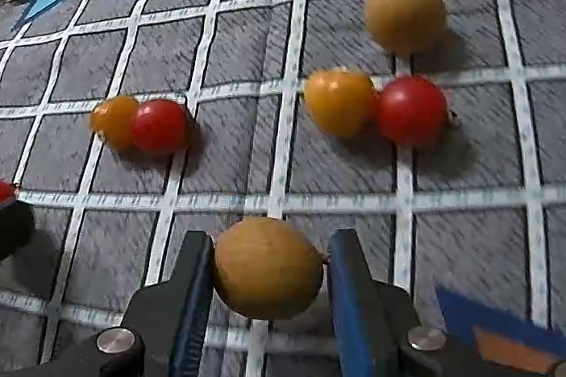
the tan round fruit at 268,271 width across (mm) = 24
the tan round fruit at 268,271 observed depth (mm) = 104
